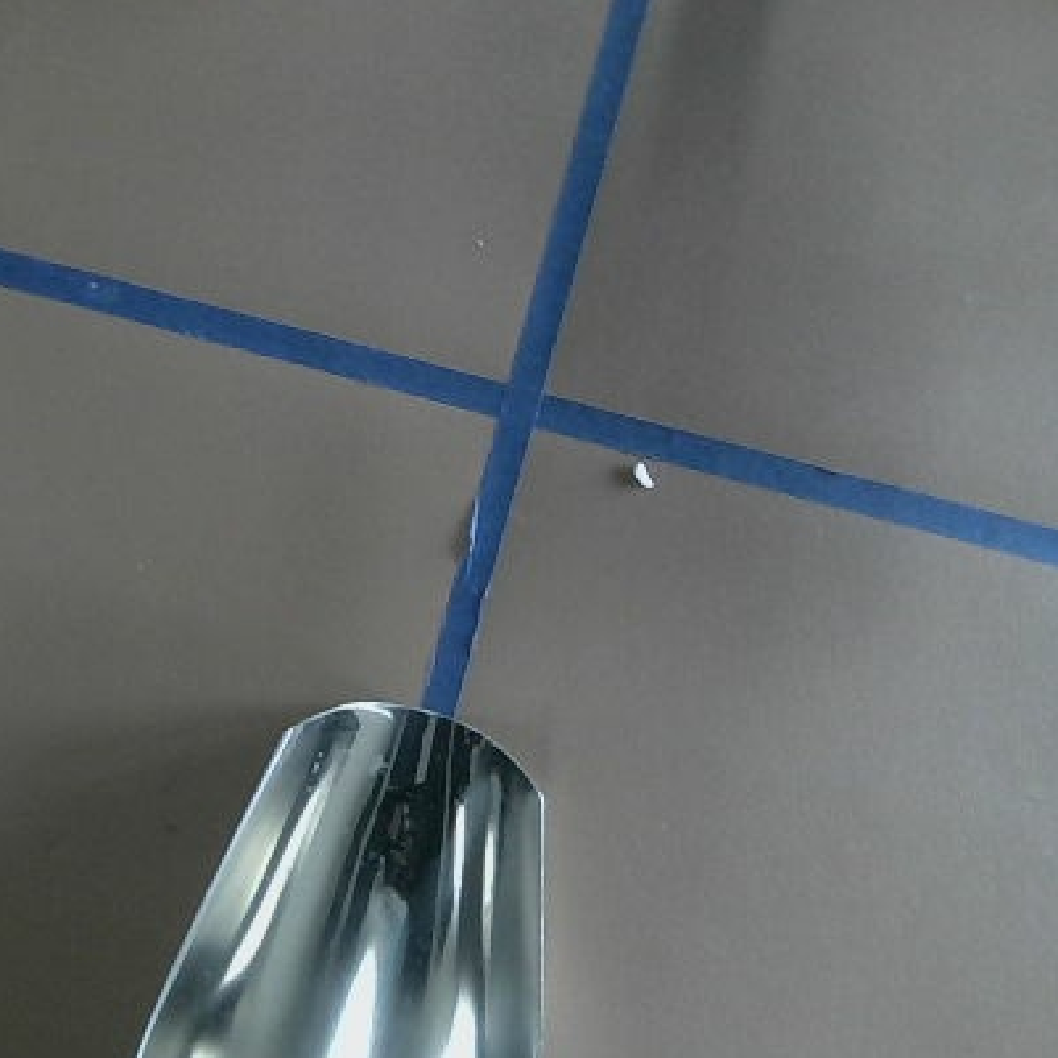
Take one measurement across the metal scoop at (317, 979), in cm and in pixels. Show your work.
Actual span: about 9.4 cm
Edges: (169, 977), (538, 982)
Span in the image = sqrt((538 - 169)^2 + (982 - 977)^2) = 369 px
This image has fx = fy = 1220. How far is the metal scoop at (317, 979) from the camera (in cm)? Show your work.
Depth = focal length * actual span / span in the image = 1220 * 9.4 / 369 = 31.1 cm
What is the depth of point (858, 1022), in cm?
33.5
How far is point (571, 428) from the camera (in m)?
0.339
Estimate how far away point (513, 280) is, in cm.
34.0
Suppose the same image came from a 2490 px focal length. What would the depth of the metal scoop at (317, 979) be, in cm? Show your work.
Depth = focal length * actual span / span in the image = 2490 * 9.4 / 369 = 63.4 cm
